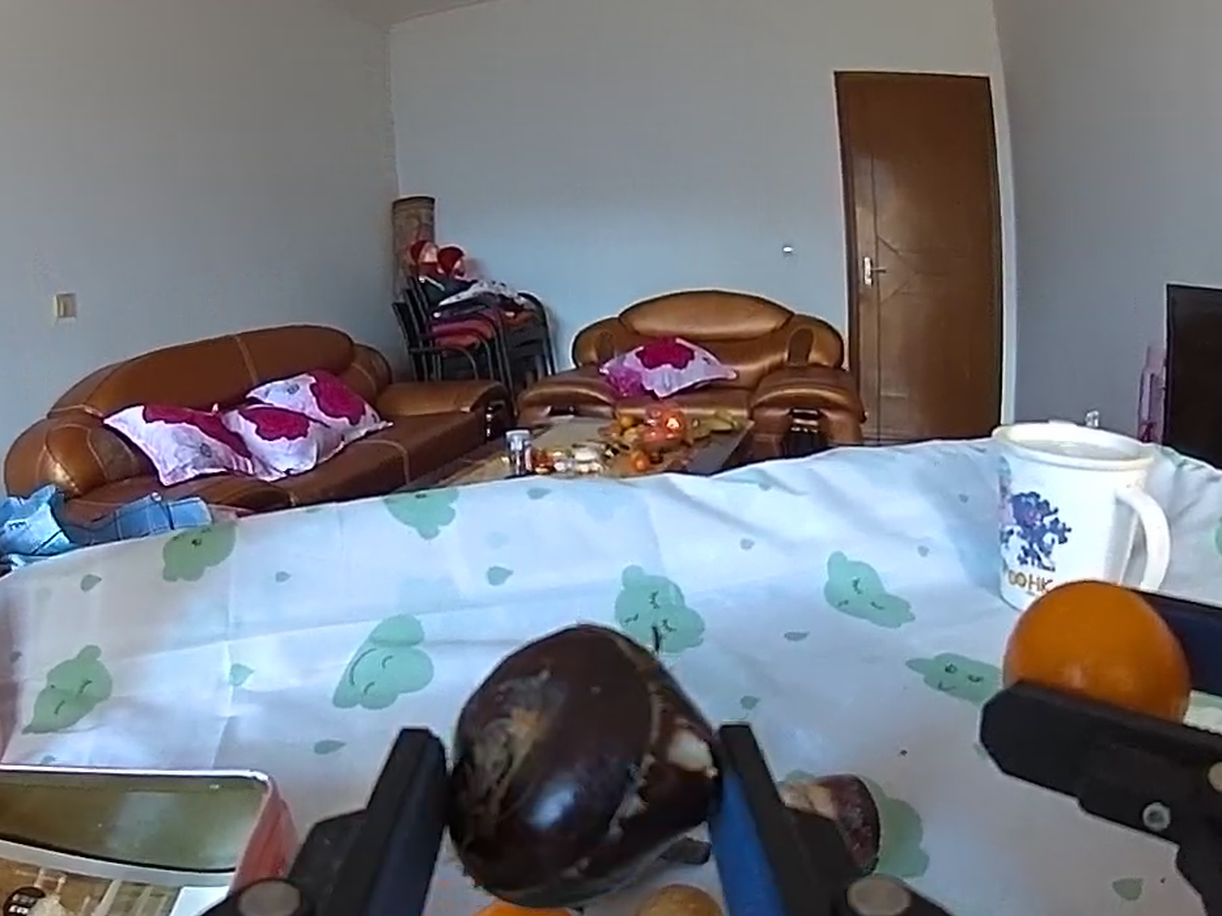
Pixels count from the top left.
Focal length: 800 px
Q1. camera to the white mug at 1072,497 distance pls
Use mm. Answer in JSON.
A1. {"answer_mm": 360}

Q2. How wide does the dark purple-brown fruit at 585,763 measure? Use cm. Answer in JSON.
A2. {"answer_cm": 3.9}

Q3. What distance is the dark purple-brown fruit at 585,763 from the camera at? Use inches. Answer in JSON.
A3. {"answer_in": 4.0}

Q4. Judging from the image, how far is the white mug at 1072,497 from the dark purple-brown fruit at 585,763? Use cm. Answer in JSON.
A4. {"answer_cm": 36.9}

